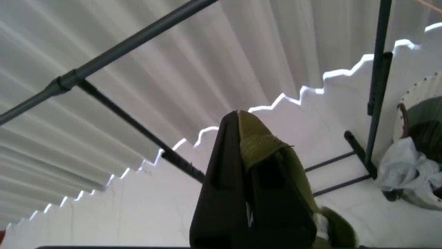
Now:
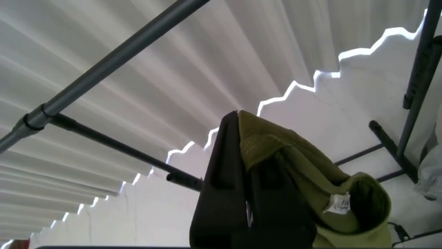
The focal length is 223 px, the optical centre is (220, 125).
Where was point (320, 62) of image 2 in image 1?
[306, 78]
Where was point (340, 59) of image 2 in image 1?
[324, 78]
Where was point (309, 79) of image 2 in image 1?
[296, 92]
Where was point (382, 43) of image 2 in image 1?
[360, 66]
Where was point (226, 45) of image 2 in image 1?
[224, 52]
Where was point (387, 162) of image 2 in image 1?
[357, 167]
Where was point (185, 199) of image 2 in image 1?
[171, 195]
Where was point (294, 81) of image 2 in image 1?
[282, 94]
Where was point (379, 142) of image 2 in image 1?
[351, 150]
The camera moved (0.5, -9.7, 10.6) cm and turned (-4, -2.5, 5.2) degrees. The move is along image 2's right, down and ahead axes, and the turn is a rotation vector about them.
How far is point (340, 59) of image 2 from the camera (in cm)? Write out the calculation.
Same point in image 1: (324, 78)
Lens distortion: small
Without the rotation = (324, 78) rotated by (4, 2.5, -5.2) degrees = (333, 50)
Shift in y = 50 − 59 = -9 px, too small to triangulate
Depth ≈ 134.8 cm
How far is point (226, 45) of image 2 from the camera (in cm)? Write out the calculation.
Same point in image 1: (224, 52)
Lens distortion: small
Without the rotation = (224, 52) rotated by (4, 2.5, -5.2) degrees = (226, 34)
Shift in y = 34 − 45 = -11 px
Pixels from centre = 34 − 125 = -91 px
Depth = (focal length × move down − pixels from centre × move ahead) ÷ shift = (223 × (-9.7) − (-91) × 10.6) ÷ (-11) = (-2163.1 − (-964.6)) ÷ (-11) = -1198.5 ÷ (-11) = 109.0 cm
